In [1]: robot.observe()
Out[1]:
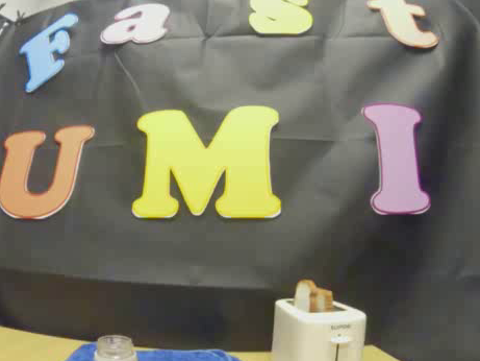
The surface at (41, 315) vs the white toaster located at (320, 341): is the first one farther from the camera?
yep
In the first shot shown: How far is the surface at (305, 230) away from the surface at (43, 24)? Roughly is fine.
Straight line: 137 cm.
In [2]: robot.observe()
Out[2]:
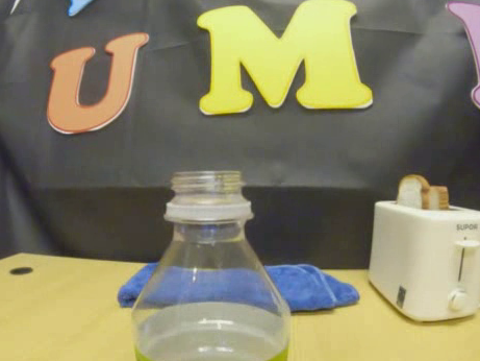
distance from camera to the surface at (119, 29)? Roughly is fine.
Estimated at 78 cm.
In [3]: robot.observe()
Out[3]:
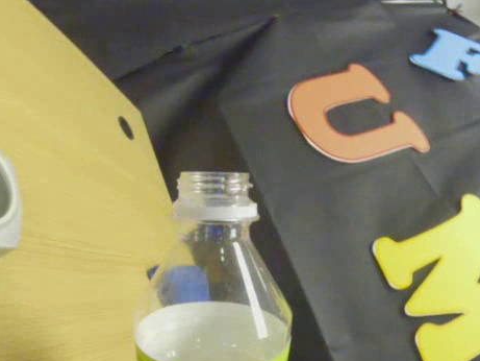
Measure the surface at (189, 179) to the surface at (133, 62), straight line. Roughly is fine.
They're about 85 cm apart.
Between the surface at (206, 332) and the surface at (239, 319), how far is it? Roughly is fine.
Roughly 1 cm.
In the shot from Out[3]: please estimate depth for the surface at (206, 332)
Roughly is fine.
Looks like 10 cm.
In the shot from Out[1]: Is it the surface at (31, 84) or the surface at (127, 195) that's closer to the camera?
The surface at (127, 195), I think.
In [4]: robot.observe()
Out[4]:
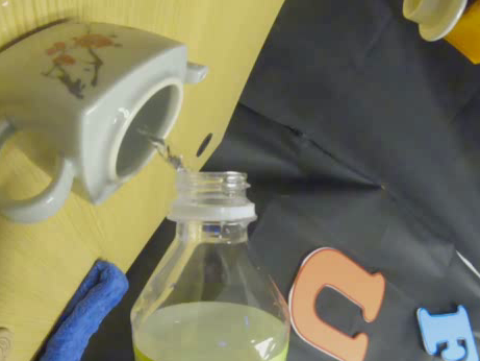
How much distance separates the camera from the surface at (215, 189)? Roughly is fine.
It's about 11 cm away.
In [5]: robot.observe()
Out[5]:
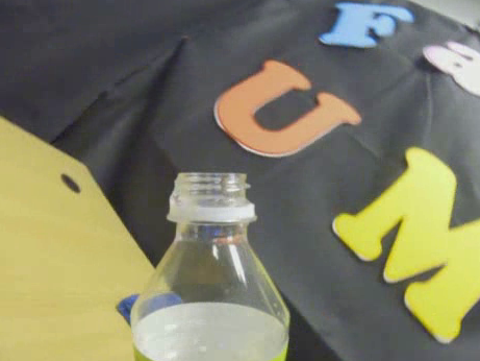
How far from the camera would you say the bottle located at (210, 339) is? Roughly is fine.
Approximately 9 cm.
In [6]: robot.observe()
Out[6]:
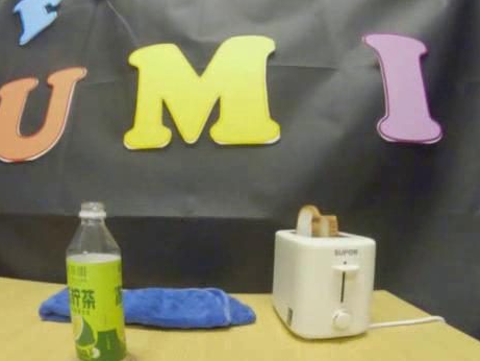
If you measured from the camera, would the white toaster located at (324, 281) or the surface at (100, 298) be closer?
The surface at (100, 298) is nearer.
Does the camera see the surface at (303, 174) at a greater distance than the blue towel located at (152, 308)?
yep
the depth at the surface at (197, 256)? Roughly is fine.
Its depth is about 68 cm.
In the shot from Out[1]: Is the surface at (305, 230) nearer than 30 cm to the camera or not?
nope
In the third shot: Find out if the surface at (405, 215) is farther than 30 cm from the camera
yep
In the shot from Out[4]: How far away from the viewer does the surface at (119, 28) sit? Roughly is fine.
About 11 cm from the camera.
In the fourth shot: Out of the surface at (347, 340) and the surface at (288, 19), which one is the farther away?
The surface at (288, 19), it's more distant.
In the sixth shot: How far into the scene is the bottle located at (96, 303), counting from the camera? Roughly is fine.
I'd estimate 30 cm.
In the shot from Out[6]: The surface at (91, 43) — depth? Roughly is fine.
81 cm from the camera.
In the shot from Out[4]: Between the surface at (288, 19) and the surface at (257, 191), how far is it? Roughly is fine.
That's roughly 62 cm.
